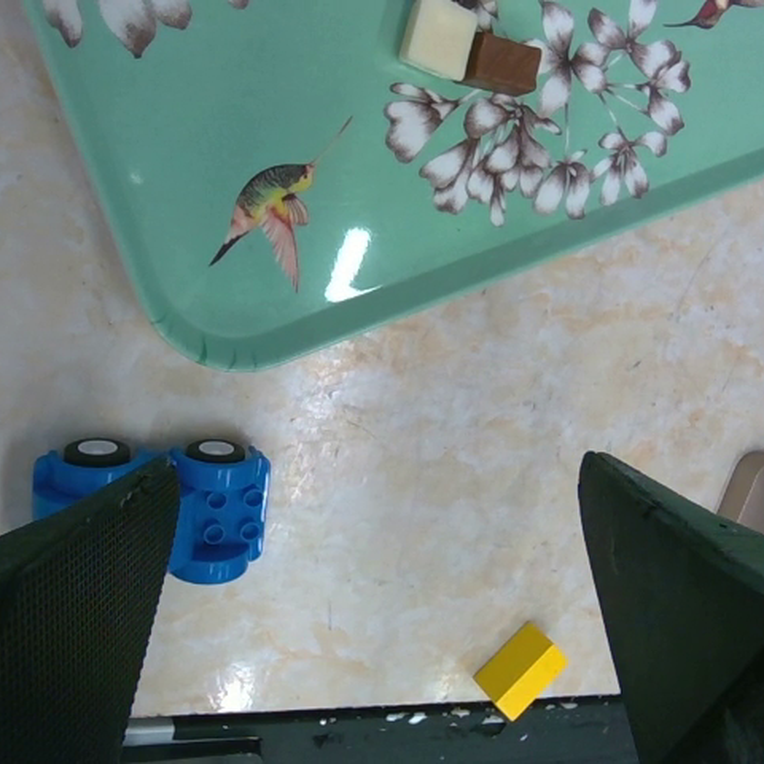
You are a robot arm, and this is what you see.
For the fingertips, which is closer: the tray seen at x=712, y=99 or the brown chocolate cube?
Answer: brown chocolate cube
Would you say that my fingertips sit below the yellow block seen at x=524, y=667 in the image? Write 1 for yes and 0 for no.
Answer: 0
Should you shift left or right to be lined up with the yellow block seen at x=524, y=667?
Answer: right
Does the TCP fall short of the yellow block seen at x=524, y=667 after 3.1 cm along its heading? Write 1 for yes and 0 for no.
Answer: 1
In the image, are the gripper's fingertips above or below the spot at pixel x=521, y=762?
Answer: above
